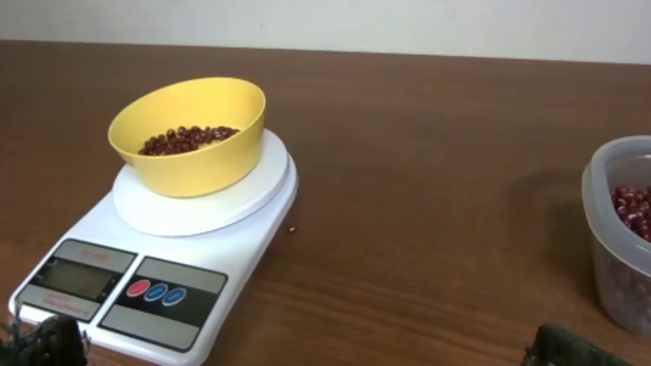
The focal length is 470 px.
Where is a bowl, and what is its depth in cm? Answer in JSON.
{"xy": [192, 164], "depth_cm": 31.0}
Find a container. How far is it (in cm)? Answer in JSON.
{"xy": [637, 292], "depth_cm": 23.9}
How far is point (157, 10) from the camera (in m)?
0.711
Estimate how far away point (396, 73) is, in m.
0.568
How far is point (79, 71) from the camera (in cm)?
69.3
